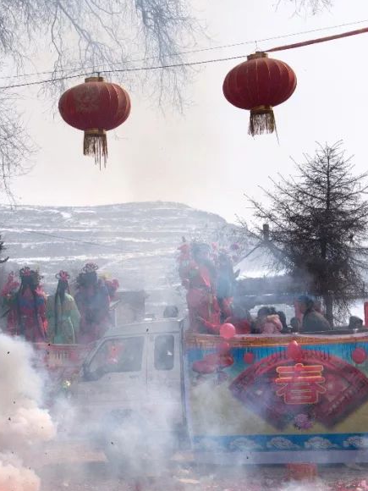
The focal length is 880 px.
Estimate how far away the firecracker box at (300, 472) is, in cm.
1079.7
